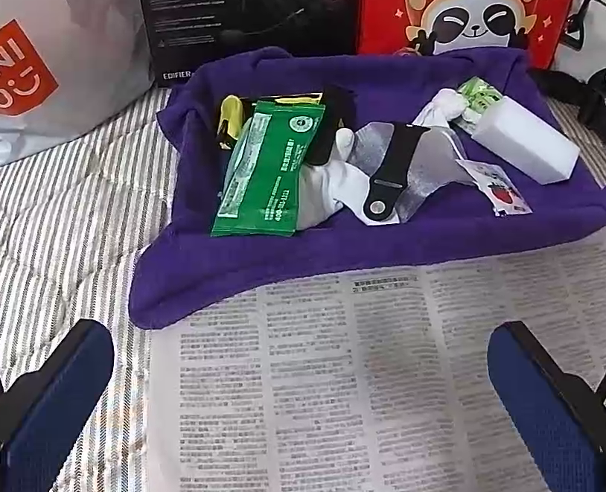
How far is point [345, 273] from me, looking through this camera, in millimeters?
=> 313 mm
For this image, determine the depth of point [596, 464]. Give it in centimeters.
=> 6.1 cm
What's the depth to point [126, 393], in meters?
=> 0.260 m
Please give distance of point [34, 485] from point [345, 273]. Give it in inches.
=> 10.2 in
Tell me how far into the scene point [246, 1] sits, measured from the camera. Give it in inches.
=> 14.7 in
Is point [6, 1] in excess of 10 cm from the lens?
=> Yes
